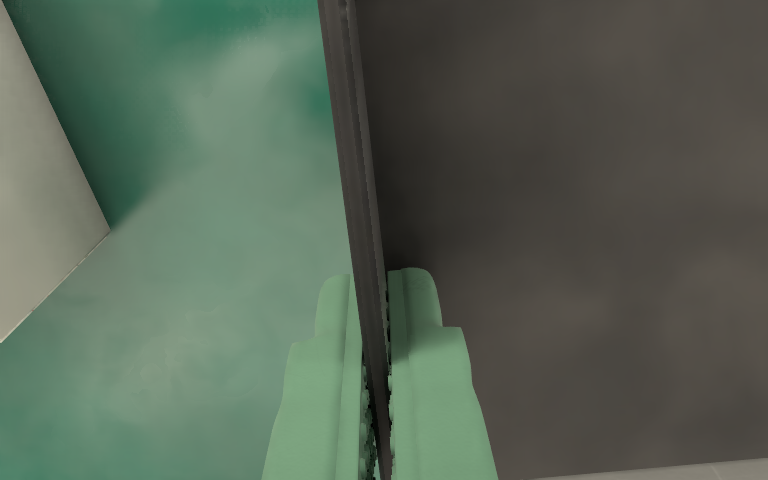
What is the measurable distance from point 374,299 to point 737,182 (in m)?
0.10

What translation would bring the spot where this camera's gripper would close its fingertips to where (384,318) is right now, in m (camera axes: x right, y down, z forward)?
(0.001, -0.001, -0.034)

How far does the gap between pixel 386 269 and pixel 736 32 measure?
9.2cm

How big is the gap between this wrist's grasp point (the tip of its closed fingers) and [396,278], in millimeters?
12

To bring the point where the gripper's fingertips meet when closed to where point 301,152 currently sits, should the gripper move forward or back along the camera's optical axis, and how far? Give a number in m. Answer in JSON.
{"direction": "forward", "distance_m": 0.073}

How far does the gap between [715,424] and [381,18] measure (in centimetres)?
13.8

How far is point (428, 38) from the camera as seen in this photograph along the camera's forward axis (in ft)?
0.47

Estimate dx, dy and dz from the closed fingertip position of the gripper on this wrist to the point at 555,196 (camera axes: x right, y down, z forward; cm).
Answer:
(4.1, -2.6, -0.5)

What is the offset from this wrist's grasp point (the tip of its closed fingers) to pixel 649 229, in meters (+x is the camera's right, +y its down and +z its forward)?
(0.064, -0.019, -0.002)

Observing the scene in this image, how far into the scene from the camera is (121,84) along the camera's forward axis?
227 millimetres

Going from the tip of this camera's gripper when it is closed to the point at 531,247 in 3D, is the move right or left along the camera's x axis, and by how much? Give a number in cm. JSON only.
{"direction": "right", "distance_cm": 3.6}

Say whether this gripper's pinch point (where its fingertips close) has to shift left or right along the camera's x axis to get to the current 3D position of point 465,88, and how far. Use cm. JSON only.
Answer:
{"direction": "right", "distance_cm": 1.9}

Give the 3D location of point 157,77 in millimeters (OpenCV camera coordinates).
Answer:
(-75, -54, 226)

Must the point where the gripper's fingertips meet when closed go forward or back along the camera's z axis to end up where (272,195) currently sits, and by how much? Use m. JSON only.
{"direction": "forward", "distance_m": 0.079}

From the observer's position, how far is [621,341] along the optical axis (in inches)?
6.82

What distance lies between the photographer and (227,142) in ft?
0.77

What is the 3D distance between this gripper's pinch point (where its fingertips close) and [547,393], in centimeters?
5.3

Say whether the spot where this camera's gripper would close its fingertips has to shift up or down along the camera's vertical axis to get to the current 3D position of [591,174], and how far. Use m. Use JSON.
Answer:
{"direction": "up", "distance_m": 0.031}

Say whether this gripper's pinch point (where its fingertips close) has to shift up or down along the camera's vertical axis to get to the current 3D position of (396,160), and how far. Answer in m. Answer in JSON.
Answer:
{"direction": "up", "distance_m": 0.034}

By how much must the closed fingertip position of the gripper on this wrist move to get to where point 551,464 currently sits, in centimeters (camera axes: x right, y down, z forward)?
(4.7, 4.6, 2.5)
